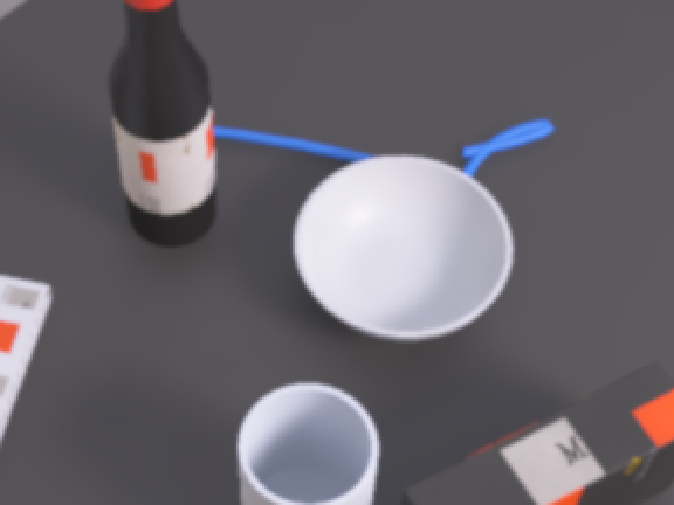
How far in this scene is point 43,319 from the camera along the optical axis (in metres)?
0.929

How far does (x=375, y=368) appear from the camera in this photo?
91.9cm

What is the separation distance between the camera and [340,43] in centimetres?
106.4

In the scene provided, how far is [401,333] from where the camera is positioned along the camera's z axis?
2.908 ft

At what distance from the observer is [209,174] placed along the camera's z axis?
925mm
